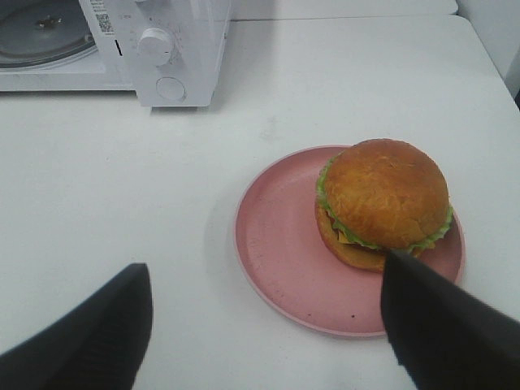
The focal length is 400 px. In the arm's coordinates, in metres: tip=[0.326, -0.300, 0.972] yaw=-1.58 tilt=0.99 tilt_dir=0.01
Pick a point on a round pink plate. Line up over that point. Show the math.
Round pink plate: at (277, 244)
Spot straight below the gripper: below the image
Offset right in the image ≈ 0.017 m
Offset up in the image ≈ 0.139 m
Image right, in the arm's axes = (cos(yaw), sin(yaw)) = (cos(-1.58), sin(-1.58)) = (-0.009, -1.000)
Image up, in the arm's axes = (-sin(yaw), cos(yaw)) = (1.000, -0.009)
Move = offset right × image right + offset up × image up = 0.017 × (-0.009, -1.000) + 0.139 × (1.000, -0.009) = (0.139, -0.018) m
New position = tip + move = (0.326, -0.300) + (0.139, -0.018) = (0.465, -0.318) m
Distance to move = √(0.139² + (-0.018)²) = 0.140 m
Lined up before moving (within 0.02 m)? 0.140 ≥ 0.02, so no
